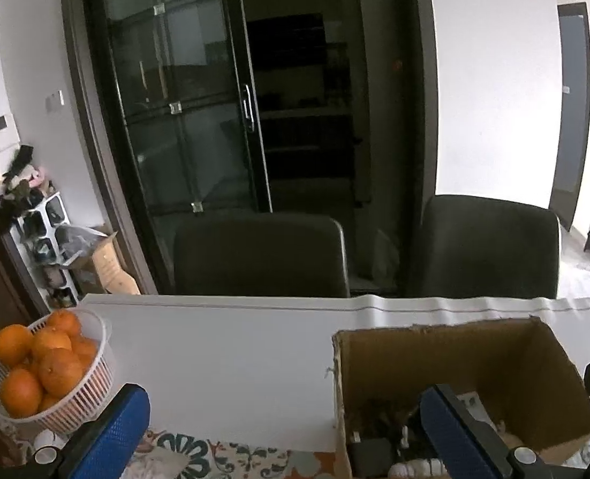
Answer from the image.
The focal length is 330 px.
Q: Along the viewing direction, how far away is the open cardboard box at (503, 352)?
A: Depth: 29.6cm.
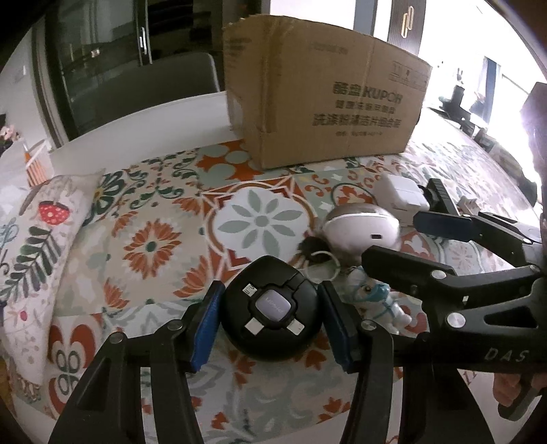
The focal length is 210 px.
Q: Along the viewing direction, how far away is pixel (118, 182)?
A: Depth: 19.9cm.
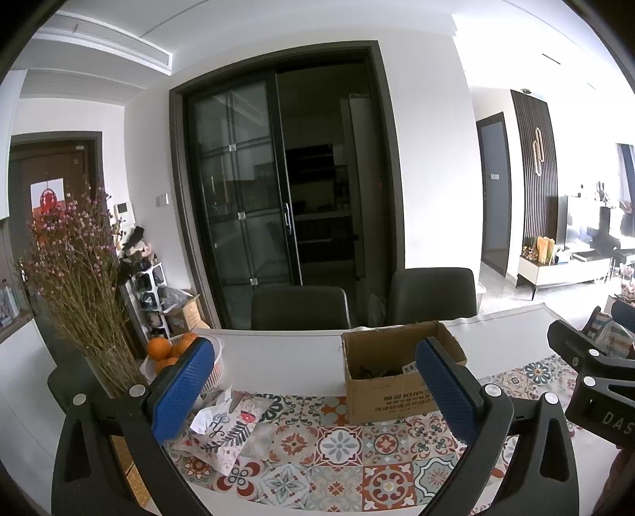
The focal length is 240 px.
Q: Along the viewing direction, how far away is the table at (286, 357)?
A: Depth: 69.1cm.
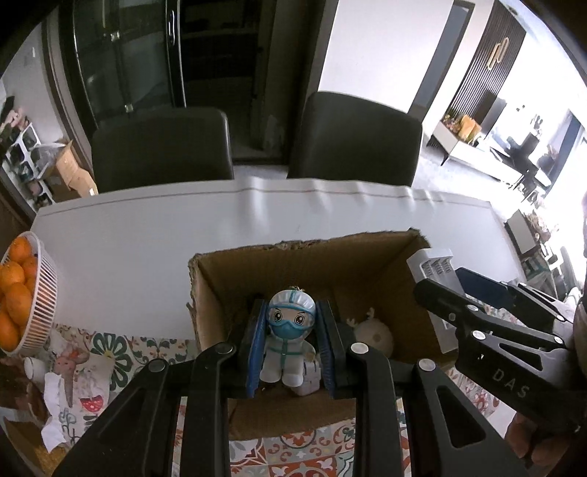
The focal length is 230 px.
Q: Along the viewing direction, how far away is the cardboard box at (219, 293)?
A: Depth: 25.2cm.
